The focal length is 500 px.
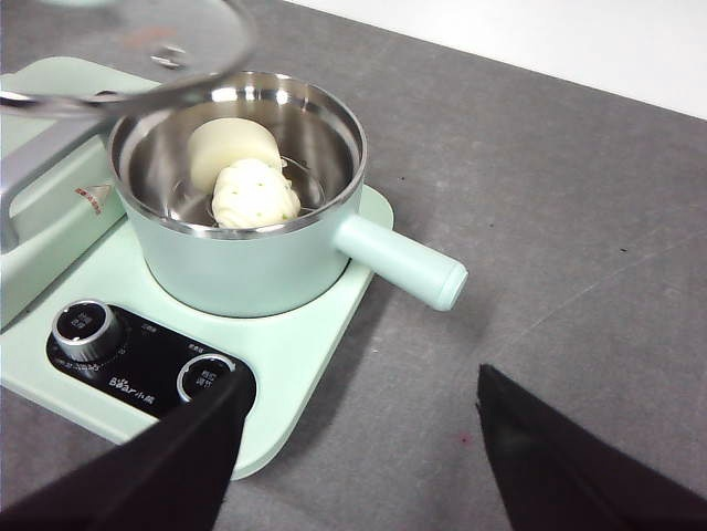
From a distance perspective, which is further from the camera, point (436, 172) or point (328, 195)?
point (436, 172)

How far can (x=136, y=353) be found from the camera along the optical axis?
0.306 meters

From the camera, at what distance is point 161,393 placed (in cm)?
29.2

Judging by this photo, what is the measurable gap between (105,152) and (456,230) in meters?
0.304

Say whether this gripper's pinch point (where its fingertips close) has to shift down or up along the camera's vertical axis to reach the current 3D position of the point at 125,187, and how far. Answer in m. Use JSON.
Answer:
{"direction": "up", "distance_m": 0.072}

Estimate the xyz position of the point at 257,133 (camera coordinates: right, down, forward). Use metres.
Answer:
(-0.071, -0.088, 0.337)

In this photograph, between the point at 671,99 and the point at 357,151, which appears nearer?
the point at 357,151

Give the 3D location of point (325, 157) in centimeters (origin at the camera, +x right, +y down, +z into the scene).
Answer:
(-2.6, -7.5, 35.1)

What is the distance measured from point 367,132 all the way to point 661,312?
1.132ft

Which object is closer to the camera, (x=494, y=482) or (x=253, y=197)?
(x=253, y=197)

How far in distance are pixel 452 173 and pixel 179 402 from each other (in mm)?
364

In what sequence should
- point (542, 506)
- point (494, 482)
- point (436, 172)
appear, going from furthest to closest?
point (436, 172) → point (494, 482) → point (542, 506)

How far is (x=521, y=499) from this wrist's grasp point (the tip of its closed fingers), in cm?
4.3

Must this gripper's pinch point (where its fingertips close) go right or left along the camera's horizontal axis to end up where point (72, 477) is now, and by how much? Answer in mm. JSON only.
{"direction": "left", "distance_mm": 45}

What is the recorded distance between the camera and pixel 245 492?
0.316 metres

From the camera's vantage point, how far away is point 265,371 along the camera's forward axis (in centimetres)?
30.9

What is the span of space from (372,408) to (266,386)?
9.2cm

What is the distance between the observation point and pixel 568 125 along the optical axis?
0.609 metres

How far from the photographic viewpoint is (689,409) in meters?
0.383

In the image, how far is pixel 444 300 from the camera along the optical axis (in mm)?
285

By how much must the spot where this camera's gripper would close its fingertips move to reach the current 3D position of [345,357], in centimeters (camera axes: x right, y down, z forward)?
(-1.4, 4.3, 26.0)

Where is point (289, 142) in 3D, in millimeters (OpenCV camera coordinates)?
(-53, -89, 365)

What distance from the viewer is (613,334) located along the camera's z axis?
421 millimetres

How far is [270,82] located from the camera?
354 millimetres

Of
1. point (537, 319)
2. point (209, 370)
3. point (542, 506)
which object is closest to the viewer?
point (542, 506)

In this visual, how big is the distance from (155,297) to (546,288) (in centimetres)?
32.3

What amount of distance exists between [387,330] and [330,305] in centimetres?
7.6
